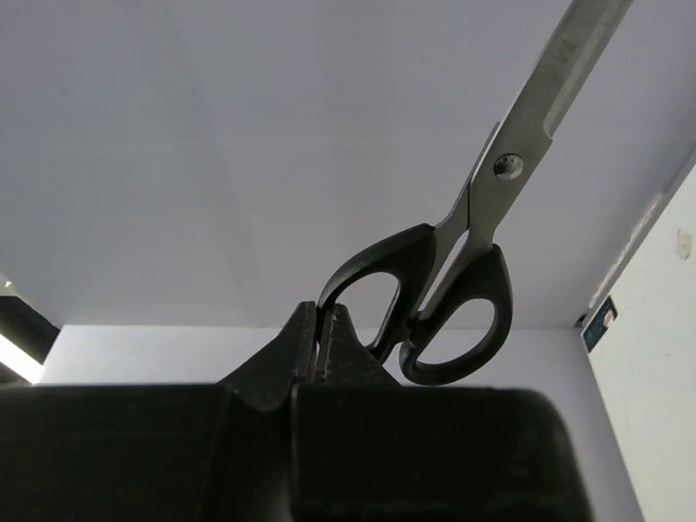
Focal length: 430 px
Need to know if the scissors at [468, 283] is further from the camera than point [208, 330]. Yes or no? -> No
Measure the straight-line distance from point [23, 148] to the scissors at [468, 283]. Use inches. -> They're about 22.0in apart.
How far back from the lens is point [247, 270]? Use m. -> Around 0.646m.
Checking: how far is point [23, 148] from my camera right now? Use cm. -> 49.0cm, roughly.
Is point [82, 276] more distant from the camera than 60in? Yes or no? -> No
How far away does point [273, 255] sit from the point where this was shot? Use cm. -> Its depth is about 61.8cm.
